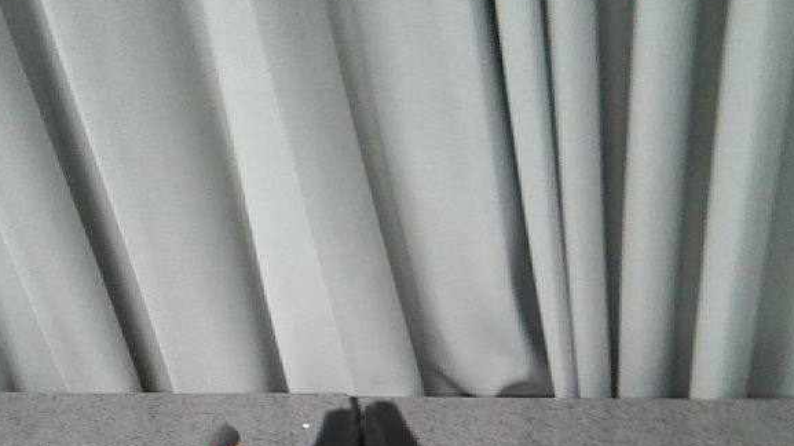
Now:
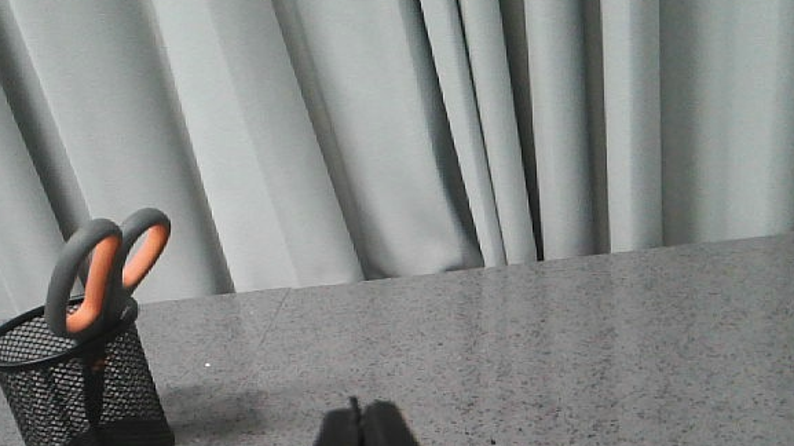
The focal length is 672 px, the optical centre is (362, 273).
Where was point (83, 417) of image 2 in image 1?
out of view
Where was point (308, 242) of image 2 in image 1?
[368, 353]
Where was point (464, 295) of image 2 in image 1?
[530, 436]
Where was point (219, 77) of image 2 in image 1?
[287, 189]
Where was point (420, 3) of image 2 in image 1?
[507, 127]
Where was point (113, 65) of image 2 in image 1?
[178, 165]
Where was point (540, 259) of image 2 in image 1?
[612, 386]
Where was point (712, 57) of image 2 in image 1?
out of view
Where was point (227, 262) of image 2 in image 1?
[282, 360]
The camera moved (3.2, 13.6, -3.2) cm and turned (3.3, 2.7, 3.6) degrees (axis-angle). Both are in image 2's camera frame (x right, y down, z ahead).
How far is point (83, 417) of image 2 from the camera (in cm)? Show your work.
Match in image 1: out of view, so can't triangulate
Depth by eye ≈ 38.8 cm
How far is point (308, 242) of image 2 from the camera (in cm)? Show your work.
Match in image 1: (368, 353)
Lens distortion: small
With the camera's turn undone = (368, 353) rotated by (-3.3, -2.7, -3.6) degrees = (343, 393)
Shift in y = 393 − 242 = 151 px
Pixels from centre = 393 − 273 = 120 px
Depth = (focal length × move down − pixels from centre × move ahead) / shift = (672 × 13.6 − 120 × (-3.2)) / 151 = (9139.2 − (-384)) / 151 = 9523.2 / 151 = 63.1 cm
